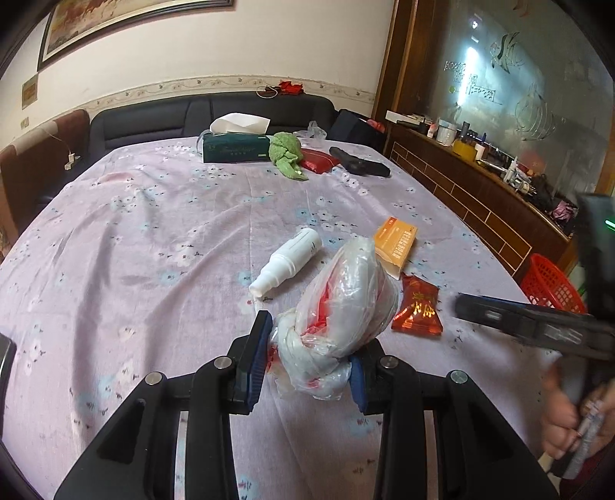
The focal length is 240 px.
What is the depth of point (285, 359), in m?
0.085
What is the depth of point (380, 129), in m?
1.264
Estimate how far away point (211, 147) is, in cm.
41.7
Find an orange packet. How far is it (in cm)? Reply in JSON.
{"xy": [394, 238], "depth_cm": 28.2}
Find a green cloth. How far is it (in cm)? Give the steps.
Location: (285, 148)
Edge pixels: (271, 160), (302, 154)
Size in the image = √((302 - 271)² + (160 - 154)²) = 32 px
Actual size ≈ 6.4 cm
Distance from the camera = focal length · actual size / size in the image = 240 · 6.4 / 32 = 48.0 cm
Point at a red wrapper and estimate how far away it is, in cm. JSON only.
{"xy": [417, 316], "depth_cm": 19.5}
